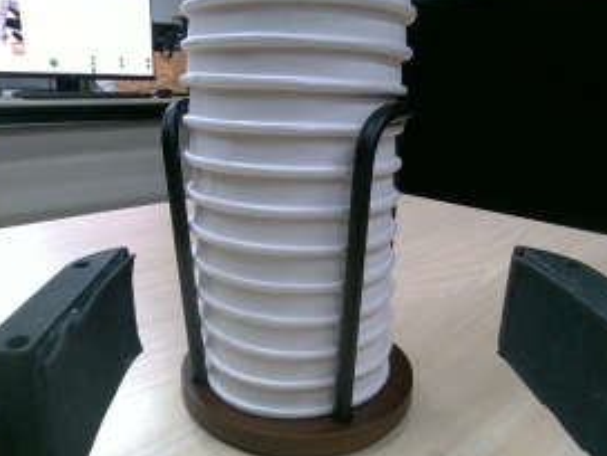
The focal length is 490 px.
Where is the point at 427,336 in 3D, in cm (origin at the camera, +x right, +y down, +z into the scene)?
(7.1, 6.3, 28.2)

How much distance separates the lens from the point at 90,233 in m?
0.464

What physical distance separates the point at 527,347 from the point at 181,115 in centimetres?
14.7

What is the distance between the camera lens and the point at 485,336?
0.934 feet

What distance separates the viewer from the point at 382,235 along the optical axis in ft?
0.617

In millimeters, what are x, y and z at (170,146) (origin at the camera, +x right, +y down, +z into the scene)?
(-52, -32, 186)

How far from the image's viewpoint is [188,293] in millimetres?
200

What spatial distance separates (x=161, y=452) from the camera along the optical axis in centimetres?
18.4

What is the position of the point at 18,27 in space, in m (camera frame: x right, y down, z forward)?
(-0.881, -0.618, 1.452)

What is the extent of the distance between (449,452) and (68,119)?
134.6 cm

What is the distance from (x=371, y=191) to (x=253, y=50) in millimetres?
63

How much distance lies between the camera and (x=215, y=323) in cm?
19.3

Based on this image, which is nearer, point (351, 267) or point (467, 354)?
point (351, 267)

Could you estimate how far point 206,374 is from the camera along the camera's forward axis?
8.15 inches

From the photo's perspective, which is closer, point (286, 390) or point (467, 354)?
point (286, 390)

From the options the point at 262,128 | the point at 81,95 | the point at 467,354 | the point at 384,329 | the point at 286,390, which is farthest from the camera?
the point at 81,95

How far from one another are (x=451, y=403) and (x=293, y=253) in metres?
0.114

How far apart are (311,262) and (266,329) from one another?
0.032 meters

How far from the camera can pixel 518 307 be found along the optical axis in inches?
3.92

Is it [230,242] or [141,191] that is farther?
[141,191]

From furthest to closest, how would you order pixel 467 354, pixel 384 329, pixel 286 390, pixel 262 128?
pixel 467 354 > pixel 384 329 > pixel 286 390 > pixel 262 128

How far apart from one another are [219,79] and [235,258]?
0.063m

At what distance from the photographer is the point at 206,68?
167 mm
